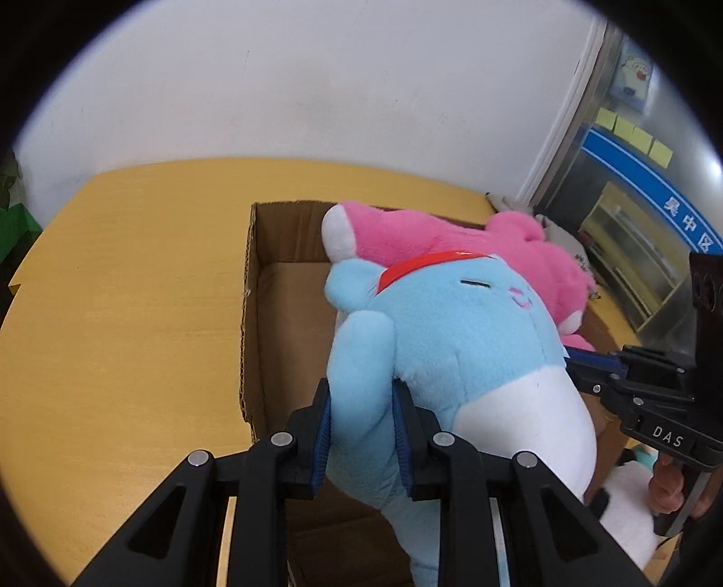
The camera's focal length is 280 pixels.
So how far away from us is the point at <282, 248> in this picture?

27.8cm

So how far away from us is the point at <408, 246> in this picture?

21.8cm

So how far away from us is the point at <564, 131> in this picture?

59.6cm

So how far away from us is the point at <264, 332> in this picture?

22.9cm

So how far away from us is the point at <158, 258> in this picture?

25.9cm

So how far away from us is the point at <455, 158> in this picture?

65.4cm

